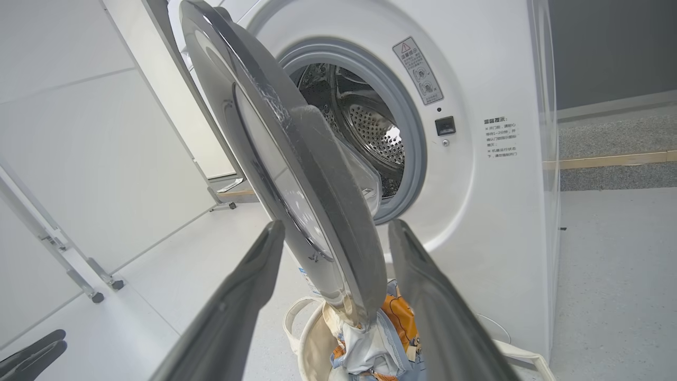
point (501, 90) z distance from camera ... 27 cm
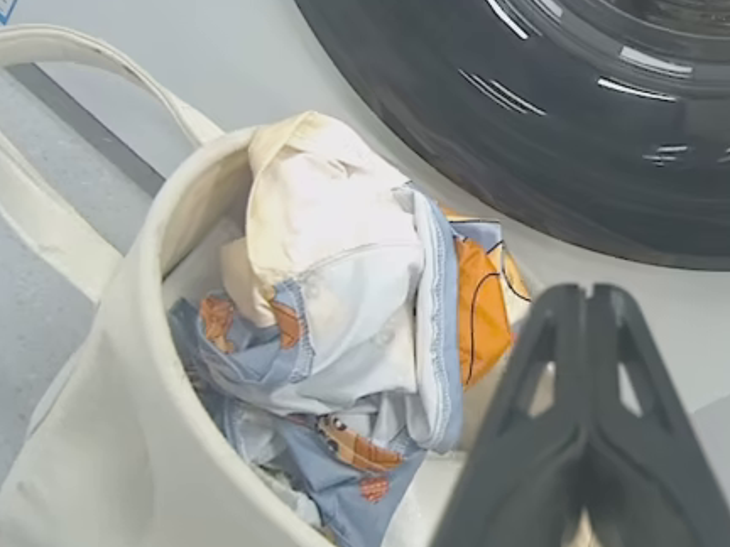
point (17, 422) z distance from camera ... 57 cm
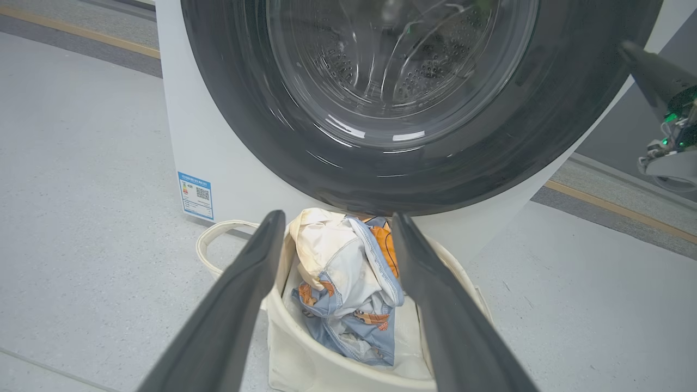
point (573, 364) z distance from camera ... 61 cm
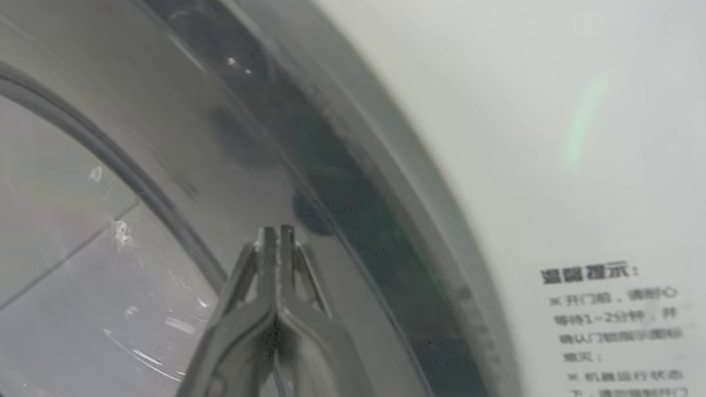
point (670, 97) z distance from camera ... 12 cm
